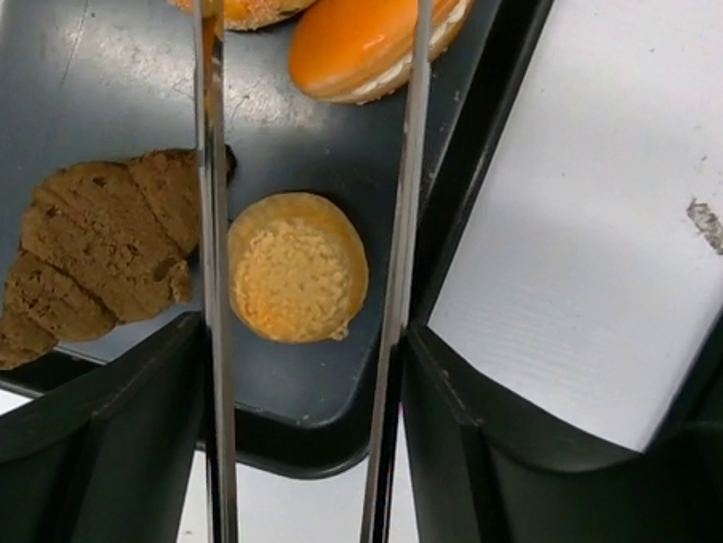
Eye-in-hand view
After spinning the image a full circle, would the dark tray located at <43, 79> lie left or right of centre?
Left.

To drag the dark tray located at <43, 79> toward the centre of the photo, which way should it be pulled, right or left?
Right.

